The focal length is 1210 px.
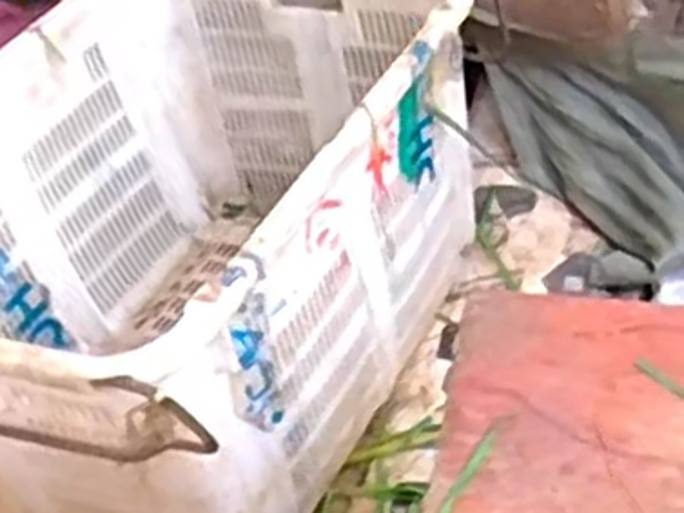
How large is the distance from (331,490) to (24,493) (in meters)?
0.311

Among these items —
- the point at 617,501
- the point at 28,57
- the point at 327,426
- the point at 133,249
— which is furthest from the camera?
the point at 133,249

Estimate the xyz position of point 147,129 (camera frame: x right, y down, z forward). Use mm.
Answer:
(-247, -164, 1629)

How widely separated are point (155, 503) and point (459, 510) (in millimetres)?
415

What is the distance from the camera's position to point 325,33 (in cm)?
156.9

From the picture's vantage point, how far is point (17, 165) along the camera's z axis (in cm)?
144.7

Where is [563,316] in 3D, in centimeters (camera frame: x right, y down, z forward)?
(16.4, 4.4, 88.0)

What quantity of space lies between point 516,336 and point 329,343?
366 millimetres

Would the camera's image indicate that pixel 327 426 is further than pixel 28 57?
No

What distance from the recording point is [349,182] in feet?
3.852

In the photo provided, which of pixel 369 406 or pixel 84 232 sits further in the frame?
pixel 84 232

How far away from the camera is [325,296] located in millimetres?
1174

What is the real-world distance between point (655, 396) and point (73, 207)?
3.022ft

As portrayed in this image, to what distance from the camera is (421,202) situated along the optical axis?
133.6 cm

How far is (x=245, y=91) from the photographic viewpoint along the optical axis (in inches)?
65.99

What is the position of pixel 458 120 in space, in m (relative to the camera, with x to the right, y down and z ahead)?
(0.135, -0.157, 1.396)

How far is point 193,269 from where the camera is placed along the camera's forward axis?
165.1 centimetres

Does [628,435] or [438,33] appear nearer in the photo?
[628,435]

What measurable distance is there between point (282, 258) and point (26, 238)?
1.659 feet

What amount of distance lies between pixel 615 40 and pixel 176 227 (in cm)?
64.6

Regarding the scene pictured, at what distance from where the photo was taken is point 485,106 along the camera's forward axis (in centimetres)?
171.9

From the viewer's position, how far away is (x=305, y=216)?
111.6 centimetres

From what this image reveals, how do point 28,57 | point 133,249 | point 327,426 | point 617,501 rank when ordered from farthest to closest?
point 133,249 > point 28,57 > point 327,426 > point 617,501
